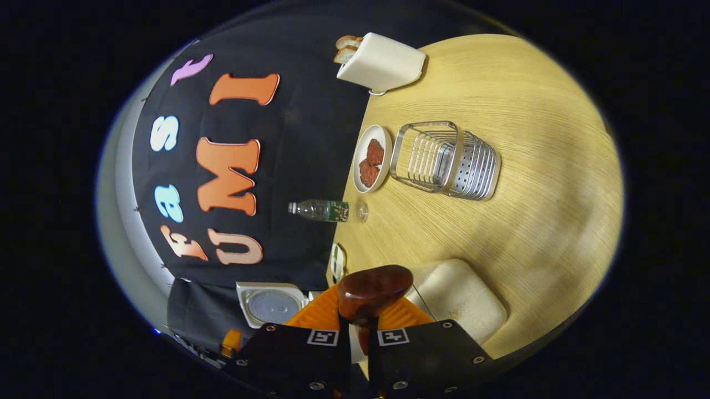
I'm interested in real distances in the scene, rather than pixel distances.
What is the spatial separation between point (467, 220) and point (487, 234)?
0.040 metres

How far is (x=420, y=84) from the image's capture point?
30.2 centimetres

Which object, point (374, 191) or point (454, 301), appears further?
point (374, 191)

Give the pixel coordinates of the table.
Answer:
[543,183]

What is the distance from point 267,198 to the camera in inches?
29.21

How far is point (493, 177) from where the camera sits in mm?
160

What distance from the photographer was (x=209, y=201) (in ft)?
2.093

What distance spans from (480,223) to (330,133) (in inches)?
26.77

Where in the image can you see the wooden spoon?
(372, 288)

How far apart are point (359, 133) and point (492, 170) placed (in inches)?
23.73

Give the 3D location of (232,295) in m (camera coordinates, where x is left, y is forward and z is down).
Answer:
(0.918, 0.879, 0.773)

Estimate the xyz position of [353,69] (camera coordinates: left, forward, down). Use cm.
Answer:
(0.8, 28.7, -33.6)

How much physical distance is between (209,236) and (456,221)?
110.2 centimetres

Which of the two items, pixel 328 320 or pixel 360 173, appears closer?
pixel 328 320

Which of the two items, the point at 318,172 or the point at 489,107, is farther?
the point at 318,172

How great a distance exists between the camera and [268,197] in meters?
0.740

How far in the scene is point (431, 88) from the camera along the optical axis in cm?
27.1

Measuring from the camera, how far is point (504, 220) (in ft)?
0.516

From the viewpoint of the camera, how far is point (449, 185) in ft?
0.481
